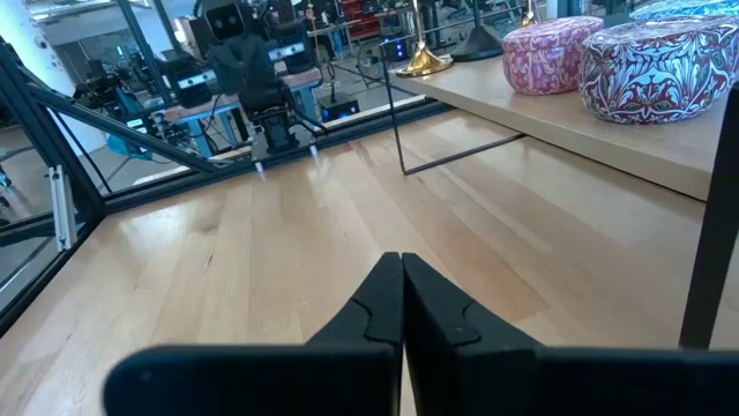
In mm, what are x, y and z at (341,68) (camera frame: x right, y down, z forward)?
(-346, -1786, 4899)

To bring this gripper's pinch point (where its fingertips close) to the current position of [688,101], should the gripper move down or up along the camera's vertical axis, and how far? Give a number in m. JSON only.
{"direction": "up", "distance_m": 0.063}

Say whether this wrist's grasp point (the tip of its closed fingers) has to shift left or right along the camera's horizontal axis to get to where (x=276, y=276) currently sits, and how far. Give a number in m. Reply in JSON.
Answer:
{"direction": "left", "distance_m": 0.107}

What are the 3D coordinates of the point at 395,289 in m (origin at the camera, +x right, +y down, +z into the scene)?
(0.006, 0.018, 0.079)

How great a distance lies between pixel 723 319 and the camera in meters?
0.241

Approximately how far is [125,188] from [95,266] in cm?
27.6

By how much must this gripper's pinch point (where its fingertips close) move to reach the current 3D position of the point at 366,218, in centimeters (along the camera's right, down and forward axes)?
(-1.2, -0.2, 34.8)

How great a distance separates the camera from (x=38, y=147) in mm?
614

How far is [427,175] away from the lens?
1.728 ft

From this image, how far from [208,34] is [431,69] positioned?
32.4cm

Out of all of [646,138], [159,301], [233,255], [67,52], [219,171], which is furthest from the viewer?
[67,52]

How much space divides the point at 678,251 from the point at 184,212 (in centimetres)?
63.7

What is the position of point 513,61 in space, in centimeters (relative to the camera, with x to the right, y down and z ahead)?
(9.9, -9.7, 25.4)

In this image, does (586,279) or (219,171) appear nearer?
(586,279)

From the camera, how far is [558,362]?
0.112 feet

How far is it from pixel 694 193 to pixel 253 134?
2.623ft

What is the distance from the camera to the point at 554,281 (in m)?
0.302

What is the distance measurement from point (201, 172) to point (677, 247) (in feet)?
2.311

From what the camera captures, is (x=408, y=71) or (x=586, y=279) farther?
(x=408, y=71)

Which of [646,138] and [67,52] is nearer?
[646,138]

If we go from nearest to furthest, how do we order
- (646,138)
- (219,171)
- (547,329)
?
(646,138) → (547,329) → (219,171)

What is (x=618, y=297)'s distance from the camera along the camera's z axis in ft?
0.897

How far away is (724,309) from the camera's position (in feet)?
0.812

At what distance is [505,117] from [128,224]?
626mm

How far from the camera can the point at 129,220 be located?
2.098 feet

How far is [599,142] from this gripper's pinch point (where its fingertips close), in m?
0.132

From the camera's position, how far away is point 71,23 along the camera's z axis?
404.8 centimetres
